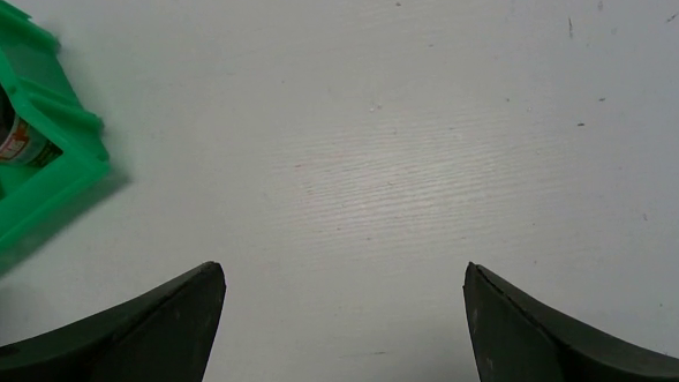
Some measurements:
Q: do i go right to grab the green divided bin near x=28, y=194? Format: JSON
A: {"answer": false}
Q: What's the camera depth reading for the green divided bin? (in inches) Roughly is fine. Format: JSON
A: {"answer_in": 13}
